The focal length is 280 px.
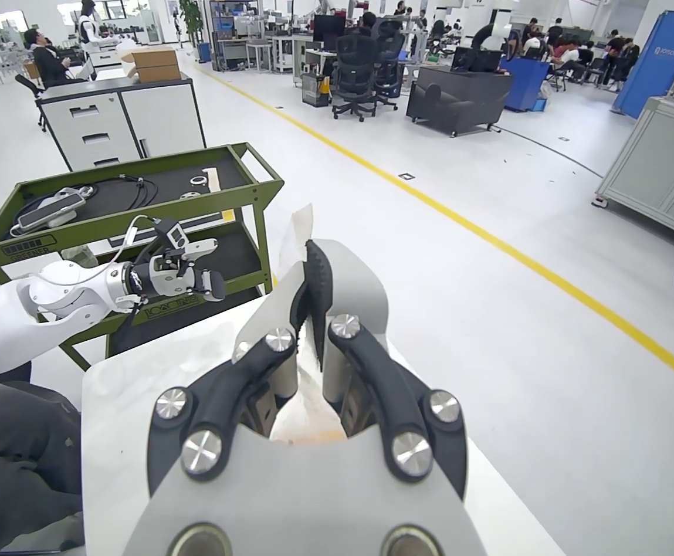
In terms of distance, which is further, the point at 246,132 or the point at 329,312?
the point at 246,132

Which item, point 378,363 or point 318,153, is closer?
point 378,363

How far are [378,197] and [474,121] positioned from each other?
2077 millimetres

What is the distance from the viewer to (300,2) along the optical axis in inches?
184.85

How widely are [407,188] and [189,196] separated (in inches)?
74.04

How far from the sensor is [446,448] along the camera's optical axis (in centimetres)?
6.7

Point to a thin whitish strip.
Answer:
(302, 222)

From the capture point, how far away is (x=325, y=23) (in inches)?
138.68

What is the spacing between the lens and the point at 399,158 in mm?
2666

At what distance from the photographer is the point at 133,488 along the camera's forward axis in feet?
1.34

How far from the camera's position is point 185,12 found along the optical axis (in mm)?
4458

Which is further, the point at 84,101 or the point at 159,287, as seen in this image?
the point at 84,101

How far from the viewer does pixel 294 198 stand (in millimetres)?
2069

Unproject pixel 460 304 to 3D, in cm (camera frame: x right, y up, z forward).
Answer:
(61.4, -12.9, 144.7)

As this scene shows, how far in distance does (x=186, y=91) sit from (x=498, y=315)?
1917 millimetres

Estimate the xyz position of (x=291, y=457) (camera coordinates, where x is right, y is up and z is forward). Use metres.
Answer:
(-0.010, -0.038, 0.060)

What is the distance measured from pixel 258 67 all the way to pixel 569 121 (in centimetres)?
545.9

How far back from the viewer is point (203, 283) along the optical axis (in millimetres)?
481
